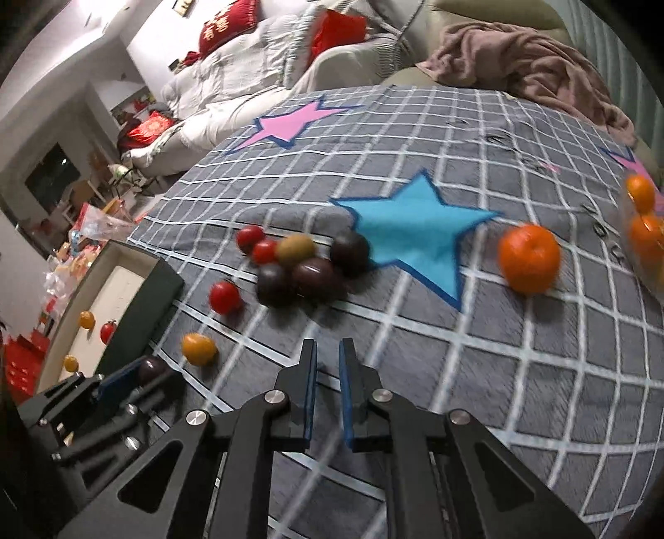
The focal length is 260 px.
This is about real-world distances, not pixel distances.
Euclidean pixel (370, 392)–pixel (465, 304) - 0.079 m.
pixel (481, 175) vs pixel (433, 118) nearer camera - Pixel (481, 175).
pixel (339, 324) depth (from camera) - 0.141 m.
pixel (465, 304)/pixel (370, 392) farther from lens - Pixel (465, 304).
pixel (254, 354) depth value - 0.145 m.
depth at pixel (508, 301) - 0.116 m.
